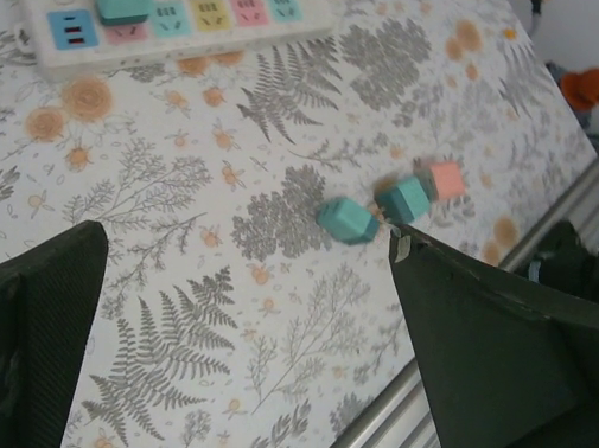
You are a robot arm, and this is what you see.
Q: If one person said the teal plug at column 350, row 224 is left of the white power strip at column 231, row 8 and another said the white power strip is left of the teal plug, which claim would be right, the first claim or the second claim?
A. the second claim
B. the first claim
A: A
Q: After a vertical cut through the gripper's center, which piece, right or left, should I keep to hold on to the teal plug?
A. right
B. left
A: A
